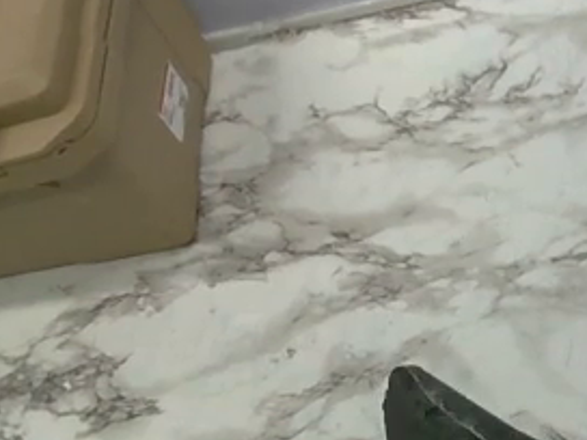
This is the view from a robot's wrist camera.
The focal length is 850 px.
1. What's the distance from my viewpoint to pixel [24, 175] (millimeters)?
520 mm
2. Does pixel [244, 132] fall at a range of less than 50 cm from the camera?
no
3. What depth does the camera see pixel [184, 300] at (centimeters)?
63.5 cm
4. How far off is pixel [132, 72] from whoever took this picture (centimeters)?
58.6 cm
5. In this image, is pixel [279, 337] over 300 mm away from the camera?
yes
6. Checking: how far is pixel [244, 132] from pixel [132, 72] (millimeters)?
134 mm
